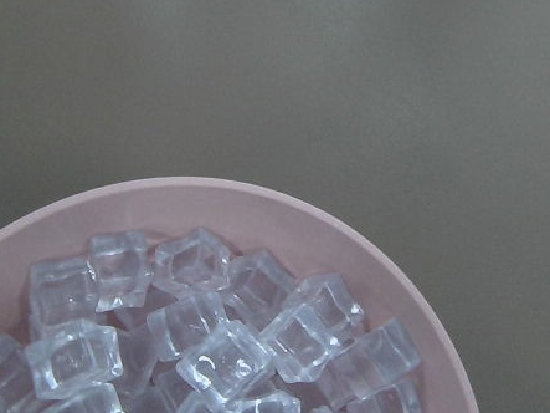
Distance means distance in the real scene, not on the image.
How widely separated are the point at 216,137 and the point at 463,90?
0.525 ft

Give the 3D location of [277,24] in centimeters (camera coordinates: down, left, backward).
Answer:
(-11.2, -0.2, -35.6)

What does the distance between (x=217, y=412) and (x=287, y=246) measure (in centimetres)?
6.7

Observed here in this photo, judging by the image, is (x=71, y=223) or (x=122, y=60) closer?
(x=71, y=223)

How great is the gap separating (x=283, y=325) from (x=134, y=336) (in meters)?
0.058

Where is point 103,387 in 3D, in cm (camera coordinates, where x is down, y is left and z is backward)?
(6.5, 6.1, -21.3)

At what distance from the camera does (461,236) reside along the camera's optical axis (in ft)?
1.071

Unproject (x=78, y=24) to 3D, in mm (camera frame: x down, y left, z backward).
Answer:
(-104, 111, -338)

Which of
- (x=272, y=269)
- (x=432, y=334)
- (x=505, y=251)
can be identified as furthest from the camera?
(x=505, y=251)

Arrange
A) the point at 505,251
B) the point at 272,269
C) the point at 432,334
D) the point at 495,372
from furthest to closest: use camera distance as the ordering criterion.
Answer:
the point at 505,251 > the point at 495,372 > the point at 272,269 > the point at 432,334

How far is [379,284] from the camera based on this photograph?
214 millimetres

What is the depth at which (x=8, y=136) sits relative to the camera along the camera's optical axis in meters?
0.312

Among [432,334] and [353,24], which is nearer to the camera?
[432,334]

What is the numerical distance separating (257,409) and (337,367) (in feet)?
0.112

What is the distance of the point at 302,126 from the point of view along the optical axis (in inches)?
13.22

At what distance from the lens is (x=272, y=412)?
21.2 centimetres

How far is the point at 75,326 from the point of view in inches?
8.54

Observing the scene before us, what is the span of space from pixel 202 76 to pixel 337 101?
80 mm

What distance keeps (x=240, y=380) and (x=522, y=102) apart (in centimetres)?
26.2

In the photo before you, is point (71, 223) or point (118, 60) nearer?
point (71, 223)

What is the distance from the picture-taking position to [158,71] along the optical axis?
335mm

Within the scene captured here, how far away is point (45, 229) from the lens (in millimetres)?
203

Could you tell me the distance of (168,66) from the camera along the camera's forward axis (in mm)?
337
